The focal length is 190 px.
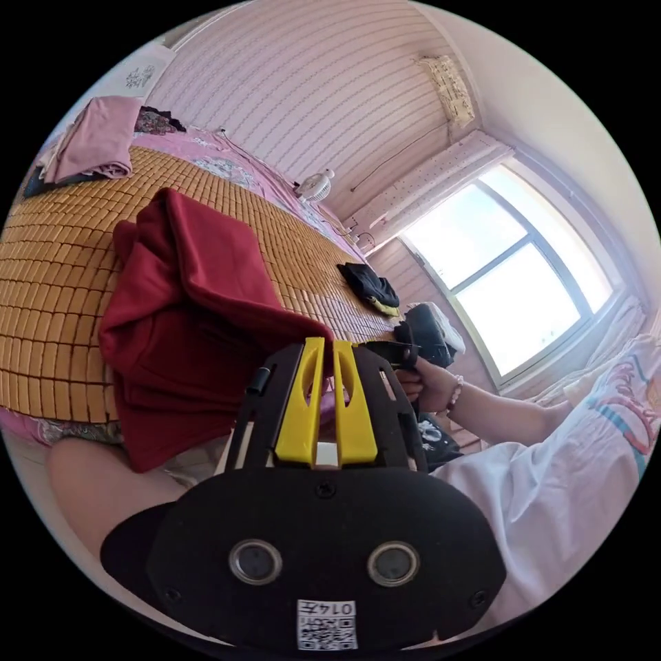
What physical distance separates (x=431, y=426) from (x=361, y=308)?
510 mm

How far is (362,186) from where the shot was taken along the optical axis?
1801mm

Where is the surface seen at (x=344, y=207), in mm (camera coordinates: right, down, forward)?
(134, -1529, 1994)

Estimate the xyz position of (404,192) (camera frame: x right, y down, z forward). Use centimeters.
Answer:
(78.2, -159.0, 169.9)

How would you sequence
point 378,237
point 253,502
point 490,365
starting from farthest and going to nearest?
1. point 378,237
2. point 490,365
3. point 253,502

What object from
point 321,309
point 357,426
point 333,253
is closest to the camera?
point 357,426

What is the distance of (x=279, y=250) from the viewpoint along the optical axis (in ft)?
1.78

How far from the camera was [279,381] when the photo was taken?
0.09 m

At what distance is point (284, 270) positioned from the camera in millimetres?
500

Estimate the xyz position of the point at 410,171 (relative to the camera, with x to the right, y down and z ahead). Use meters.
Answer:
(0.901, -1.950, 1.671)

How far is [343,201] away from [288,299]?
2105 mm

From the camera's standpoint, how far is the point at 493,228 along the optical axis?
1.42 meters

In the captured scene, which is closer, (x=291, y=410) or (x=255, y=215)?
(x=291, y=410)

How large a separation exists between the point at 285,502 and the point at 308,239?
87.5 cm

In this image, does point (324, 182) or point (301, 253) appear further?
point (324, 182)

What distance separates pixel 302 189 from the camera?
110.0cm

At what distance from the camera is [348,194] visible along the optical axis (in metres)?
1.86

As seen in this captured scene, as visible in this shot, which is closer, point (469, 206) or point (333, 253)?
point (333, 253)

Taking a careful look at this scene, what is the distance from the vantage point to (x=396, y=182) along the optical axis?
1.77 meters

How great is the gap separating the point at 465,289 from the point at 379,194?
1.46 m

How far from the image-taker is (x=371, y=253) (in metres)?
1.99

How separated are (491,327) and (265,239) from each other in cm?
193.8

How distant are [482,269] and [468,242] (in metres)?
0.33
